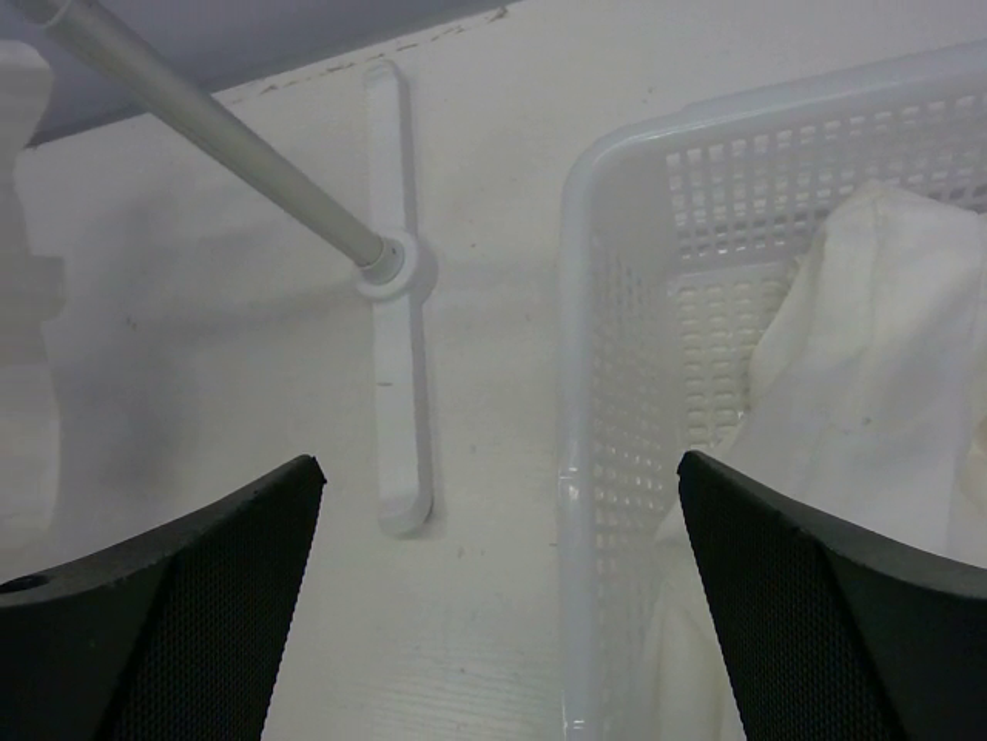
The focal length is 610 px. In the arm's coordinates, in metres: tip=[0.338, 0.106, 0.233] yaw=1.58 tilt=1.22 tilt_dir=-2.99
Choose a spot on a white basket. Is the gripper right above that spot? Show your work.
White basket: at (592, 463)
Where the gripper would land: (613, 510)
Error right in the image ≈ -0.005 m
Error up in the image ≈ 0.019 m
Image right, in the arm's axes = (cos(yaw), sin(yaw)) = (cos(1.58), sin(1.58)) = (-0.009, 1.000)
Image up, in the arm's axes = (-sin(yaw), cos(yaw)) = (-1.000, -0.009)
Move = error right · image right + error up · image up = -0.005 · (-0.009, 1.000) + 0.019 · (-1.000, -0.009) = (-0.019, -0.005) m
Goal = tip + move = (0.338, 0.106) + (-0.019, -0.005) = (0.319, 0.101) m
Length of the move = √((-0.019)² + (-0.005)²) = 0.01965 m
Lined up (within 0.02 m)? 0.01965 < 0.02, so yes
